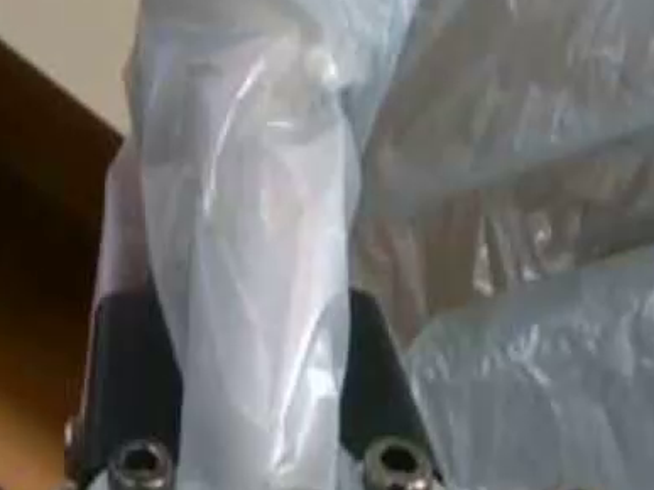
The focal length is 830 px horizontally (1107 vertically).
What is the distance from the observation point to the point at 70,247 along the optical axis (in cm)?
67.2

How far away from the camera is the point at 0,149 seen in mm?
674

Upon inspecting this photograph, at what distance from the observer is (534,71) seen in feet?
0.597

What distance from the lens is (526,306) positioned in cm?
20.4

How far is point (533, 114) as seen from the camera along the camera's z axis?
7.31 inches

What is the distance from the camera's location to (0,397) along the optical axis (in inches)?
20.25

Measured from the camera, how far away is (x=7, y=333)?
555mm
